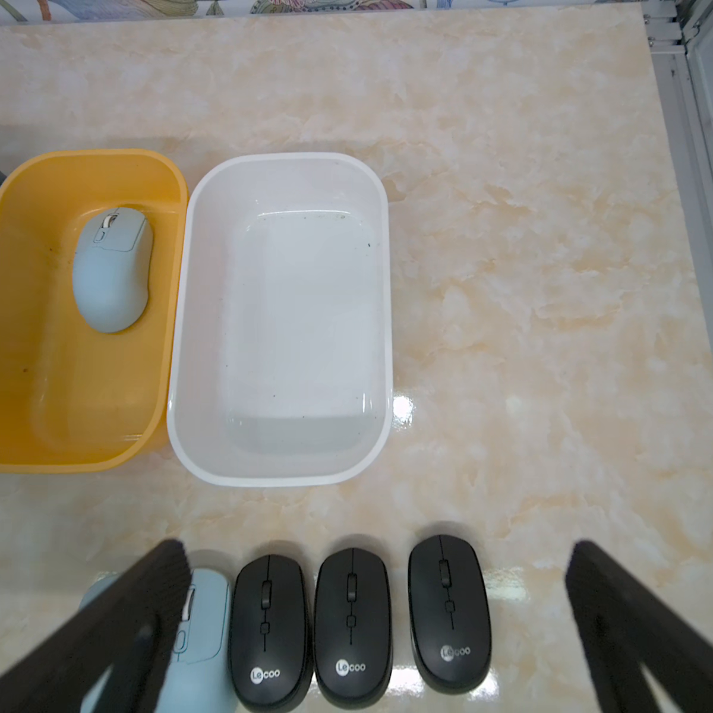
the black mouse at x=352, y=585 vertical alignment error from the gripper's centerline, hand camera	Down 8 inches
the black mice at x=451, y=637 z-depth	11 inches
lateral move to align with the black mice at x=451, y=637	Right 2 inches
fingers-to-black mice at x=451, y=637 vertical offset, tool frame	Down 8 inches
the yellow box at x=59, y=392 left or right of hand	Left
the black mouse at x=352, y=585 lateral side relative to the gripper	Left
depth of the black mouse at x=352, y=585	12 inches
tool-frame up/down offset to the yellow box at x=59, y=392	Down 4 inches
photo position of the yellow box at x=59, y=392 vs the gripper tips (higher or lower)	Higher
